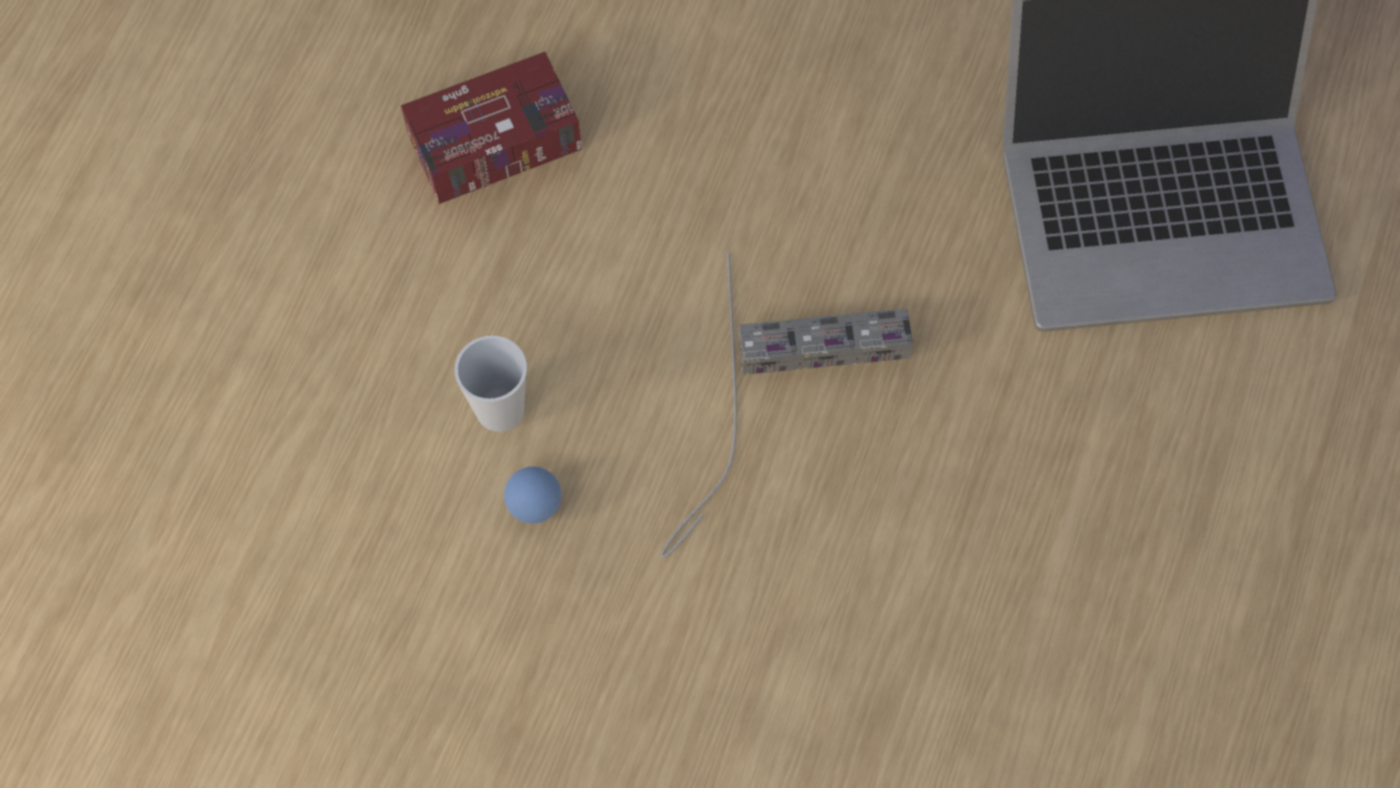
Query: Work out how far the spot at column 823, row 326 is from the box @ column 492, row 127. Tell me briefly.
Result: Straight line: 0.41 metres.
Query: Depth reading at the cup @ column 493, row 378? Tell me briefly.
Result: Looks like 2.08 metres.
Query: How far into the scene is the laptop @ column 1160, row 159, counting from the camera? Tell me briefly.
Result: Close to 2.19 metres.
